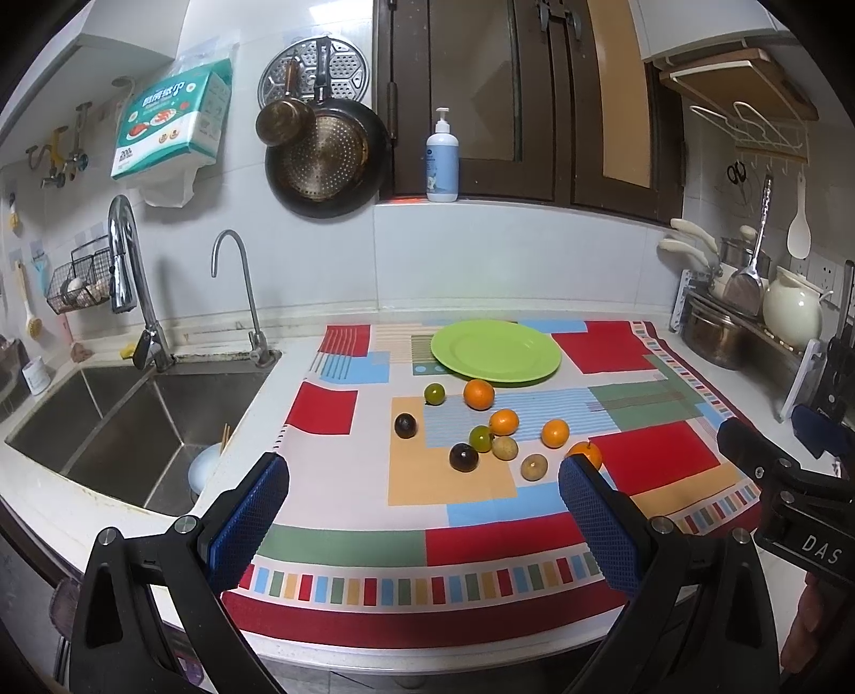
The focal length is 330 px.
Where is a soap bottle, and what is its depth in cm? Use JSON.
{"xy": [443, 148], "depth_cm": 48.5}
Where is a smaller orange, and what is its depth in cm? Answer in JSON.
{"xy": [503, 423], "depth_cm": 36.0}
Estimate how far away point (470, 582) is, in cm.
21.5
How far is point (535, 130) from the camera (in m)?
0.516
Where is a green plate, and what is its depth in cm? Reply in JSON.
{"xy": [491, 350], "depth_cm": 54.8}
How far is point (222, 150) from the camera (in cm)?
43.9
